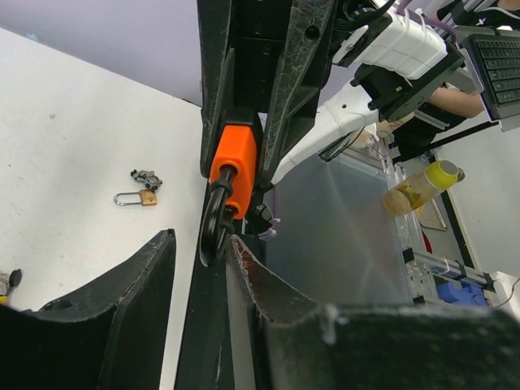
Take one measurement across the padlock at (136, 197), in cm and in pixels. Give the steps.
Physical span ≈ 7.4 cm
Edge pixels: (114, 197), (156, 197)
Apparent span = 156 - 114 = 42 px
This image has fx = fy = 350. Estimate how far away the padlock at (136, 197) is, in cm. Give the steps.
Depth = focal length * physical span / apparent span = 350 * 7.4 / 42 = 61.7 cm
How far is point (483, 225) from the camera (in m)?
2.246
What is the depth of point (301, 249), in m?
0.727
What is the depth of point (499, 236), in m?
2.131
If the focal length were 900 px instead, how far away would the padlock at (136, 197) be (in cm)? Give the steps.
Depth = focal length * physical span / apparent span = 900 * 7.4 / 42 = 158.6 cm
